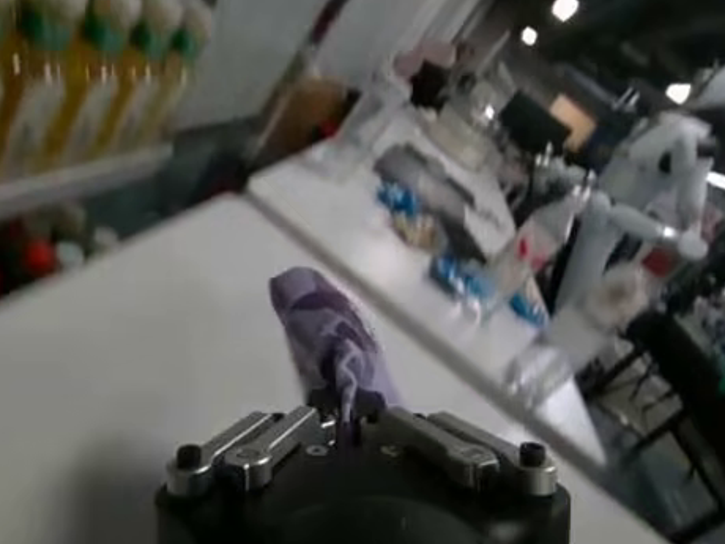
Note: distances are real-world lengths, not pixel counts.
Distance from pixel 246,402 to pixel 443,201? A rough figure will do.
1.0 m

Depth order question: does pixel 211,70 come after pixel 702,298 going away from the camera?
Nope

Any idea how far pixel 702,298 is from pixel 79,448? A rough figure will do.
6.1 m

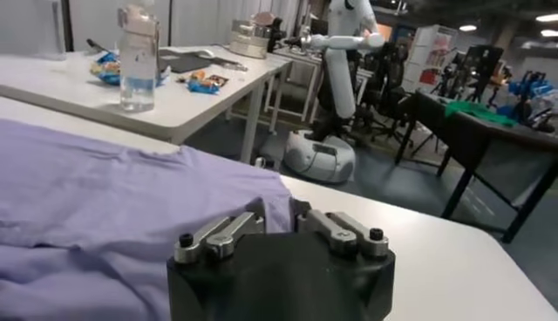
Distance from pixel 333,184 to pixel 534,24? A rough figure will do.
6.2 m

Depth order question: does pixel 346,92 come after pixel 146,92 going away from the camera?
Yep

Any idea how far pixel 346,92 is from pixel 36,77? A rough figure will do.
1.7 m

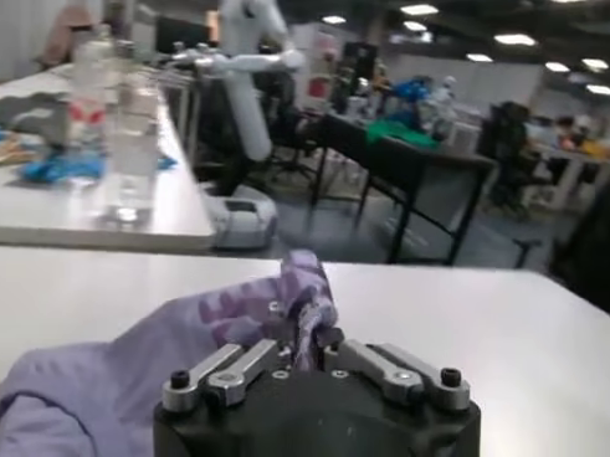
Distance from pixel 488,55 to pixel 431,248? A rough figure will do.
4.6 m

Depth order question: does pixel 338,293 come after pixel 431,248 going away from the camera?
Nope

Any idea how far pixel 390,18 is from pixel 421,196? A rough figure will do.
4.6 m

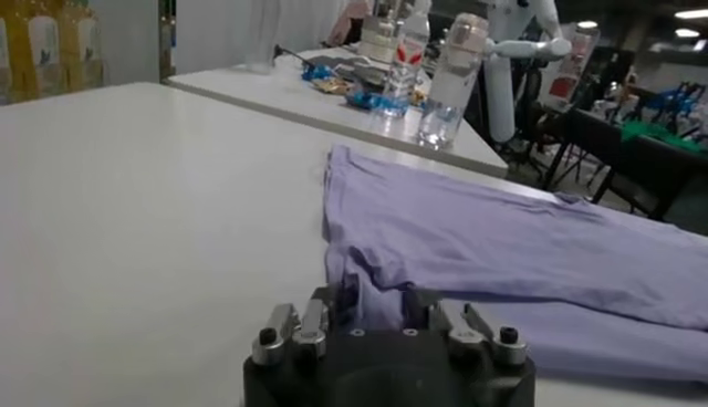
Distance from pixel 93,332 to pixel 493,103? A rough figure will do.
2.2 m

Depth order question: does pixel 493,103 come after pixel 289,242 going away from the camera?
Yep

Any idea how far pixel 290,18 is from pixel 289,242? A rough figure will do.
3.7 m

